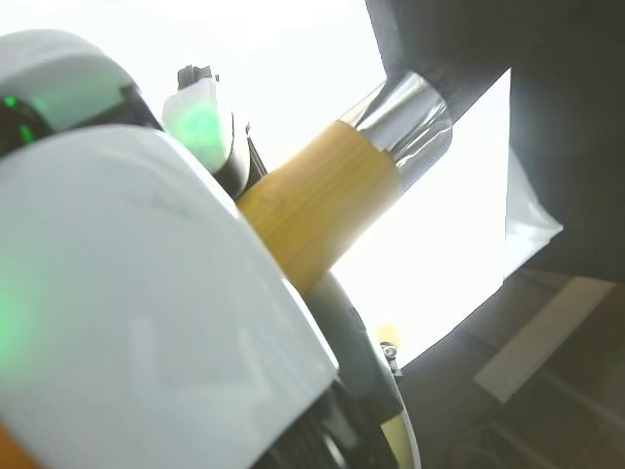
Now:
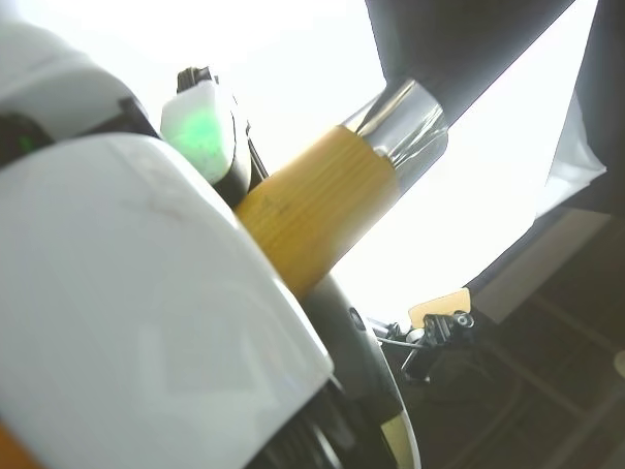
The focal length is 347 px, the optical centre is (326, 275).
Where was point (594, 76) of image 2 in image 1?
[526, 144]
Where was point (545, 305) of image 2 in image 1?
[554, 381]
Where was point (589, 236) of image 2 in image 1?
[591, 308]
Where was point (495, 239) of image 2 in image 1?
[462, 295]
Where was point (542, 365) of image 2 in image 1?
[559, 450]
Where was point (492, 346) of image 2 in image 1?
[500, 427]
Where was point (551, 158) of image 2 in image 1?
[504, 216]
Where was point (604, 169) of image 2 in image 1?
[562, 228]
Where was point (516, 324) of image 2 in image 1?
[524, 403]
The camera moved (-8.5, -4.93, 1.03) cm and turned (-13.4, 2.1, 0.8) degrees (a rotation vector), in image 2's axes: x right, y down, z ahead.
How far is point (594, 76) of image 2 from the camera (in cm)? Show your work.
In image 1: (526, 144)
Lens distortion: too large to triangulate
Depth by eye: about 47.1 cm
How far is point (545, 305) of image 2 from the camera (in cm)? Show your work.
In image 1: (554, 381)
Lens distortion: too large to triangulate
Depth by eye: about 190.9 cm
